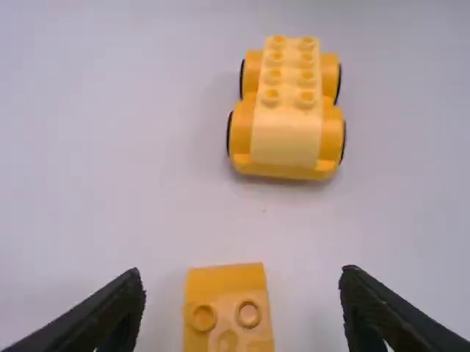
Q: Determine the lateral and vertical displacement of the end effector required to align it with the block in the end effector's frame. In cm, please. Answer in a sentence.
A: The offset is 0.5 cm left and 1.8 cm down.
